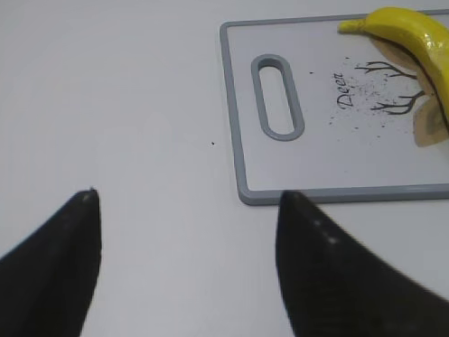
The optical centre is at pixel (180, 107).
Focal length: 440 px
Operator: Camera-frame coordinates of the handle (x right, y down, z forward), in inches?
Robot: 3.7, -1.9, 18.2
